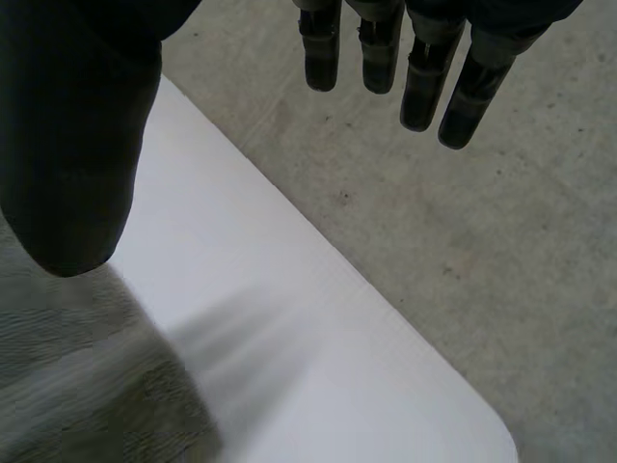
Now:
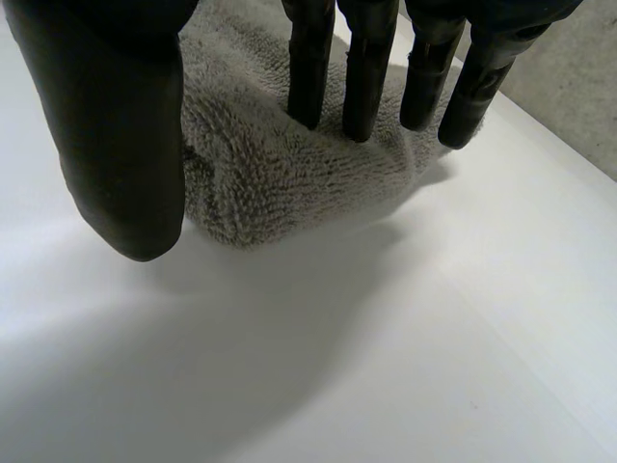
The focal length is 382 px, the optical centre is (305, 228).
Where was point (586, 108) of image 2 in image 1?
[314, 185]
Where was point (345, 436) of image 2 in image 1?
out of view
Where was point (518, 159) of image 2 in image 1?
[236, 233]
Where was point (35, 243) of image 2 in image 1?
out of view
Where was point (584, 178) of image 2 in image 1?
[305, 249]
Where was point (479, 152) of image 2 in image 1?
[191, 227]
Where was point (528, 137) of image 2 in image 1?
[261, 209]
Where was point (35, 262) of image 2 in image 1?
out of view
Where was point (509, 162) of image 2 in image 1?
[224, 236]
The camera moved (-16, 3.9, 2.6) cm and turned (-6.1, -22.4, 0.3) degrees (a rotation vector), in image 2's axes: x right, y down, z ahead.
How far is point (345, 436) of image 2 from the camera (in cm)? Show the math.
Match in image 1: out of view, so can't triangulate
Estimated depth ≈ 20.1 cm
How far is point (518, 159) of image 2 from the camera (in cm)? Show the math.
Match in image 1: (236, 233)
Lens distortion: small
Without the rotation = (236, 233) rotated by (6.1, 22.4, -0.3) degrees = (387, 192)
Parallax in x = 387 - 518 = -131 px
Pixels from centre = 387 - 305 = 82 px
Depth = (focal length × move right - pixels from centre × move ahead) / parallax = (382 × (-16) - 82 × 2.6) / (-131) = (-6112 - 213.2) / (-131) = -6325.2 / (-131) = 48.3 cm
